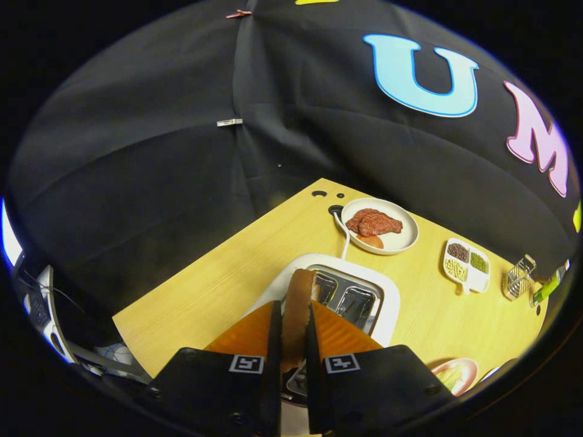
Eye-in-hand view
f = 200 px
<question>Guess how far the white toaster at <381, 297> is from the lens. I need it in cm. Answer in a sentence.</question>
<answer>Looking through the camera, the white toaster at <381, 297> is about 15.1 centimeters away.</answer>
<question>How big is the depth gap between the spot at <268, 193> and the spot at <157, 323>? I need it in cm. Answer in a sentence.</question>
<answer>From the viewpoint, the spot at <268, 193> is farther than the spot at <157, 323> by approximately 64.8 centimeters.</answer>
<question>Compared with the plate at <408, 240>, is the spot at <331, 332> farther from the camera? True or false?</question>
<answer>False.</answer>
<question>Based on this photo, what's the distance between the white toaster at <381, 297> and the spot at <142, 319>? I need it in cm. Answer in a sentence.</question>
<answer>The actual distance between the white toaster at <381, 297> and the spot at <142, 319> is close to 37.9 centimeters.</answer>
<question>Can you tell me which is farther away, the spot at <180, 304> or the spot at <425, 153>? Answer in a sentence.</question>
<answer>When the spot at <180, 304> and the spot at <425, 153> are compared by camera distance, the farther is the spot at <425, 153>.</answer>
<question>I'm trying to tell which is farther from the camera, the spot at <423, 254> or the spot at <142, 319>. Answer in a sentence.</question>
<answer>When the spot at <423, 254> and the spot at <142, 319> are compared by camera distance, the farther is the spot at <423, 254>.</answer>
